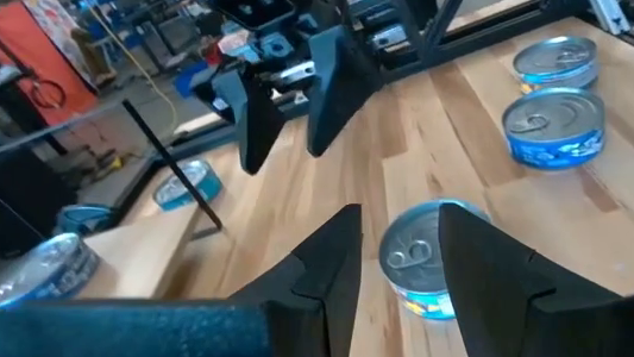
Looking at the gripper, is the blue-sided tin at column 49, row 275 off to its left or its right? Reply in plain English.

Easy: left.

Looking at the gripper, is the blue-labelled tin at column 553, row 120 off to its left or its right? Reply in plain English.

Easy: right.

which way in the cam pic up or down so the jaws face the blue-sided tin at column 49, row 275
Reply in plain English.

Move down in the image.

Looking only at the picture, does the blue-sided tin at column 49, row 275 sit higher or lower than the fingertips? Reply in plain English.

In the picture, the blue-sided tin at column 49, row 275 appears lower than the fingertips.

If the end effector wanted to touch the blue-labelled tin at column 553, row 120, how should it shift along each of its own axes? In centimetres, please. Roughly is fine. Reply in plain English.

Shift 15cm right, 3cm down and 23cm forward.

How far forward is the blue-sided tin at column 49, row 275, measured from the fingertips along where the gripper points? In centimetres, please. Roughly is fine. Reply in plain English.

Around 20cm forward.

